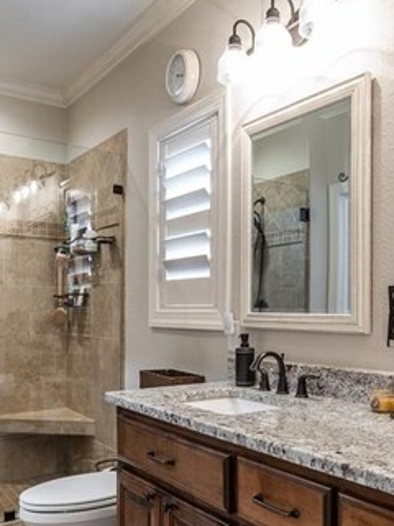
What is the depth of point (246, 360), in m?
2.09
